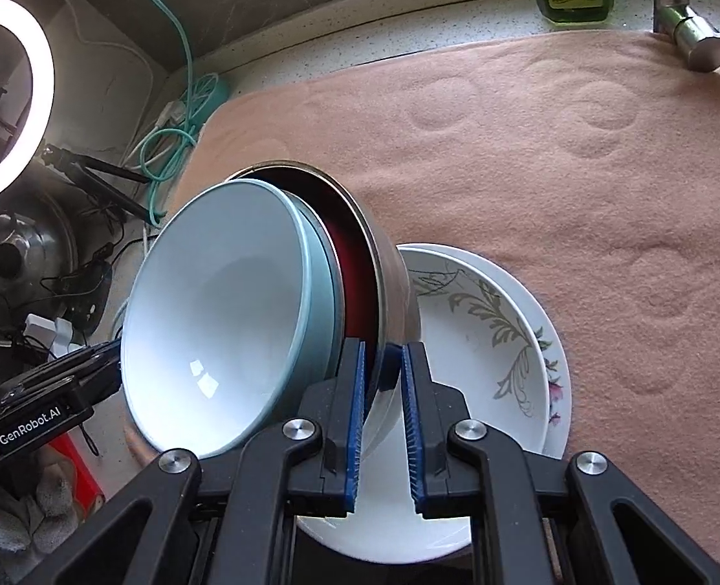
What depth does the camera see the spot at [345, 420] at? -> 9 centimeters
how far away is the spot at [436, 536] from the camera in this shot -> 17 centimeters
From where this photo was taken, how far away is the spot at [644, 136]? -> 21 centimeters
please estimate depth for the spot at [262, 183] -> 14 centimeters
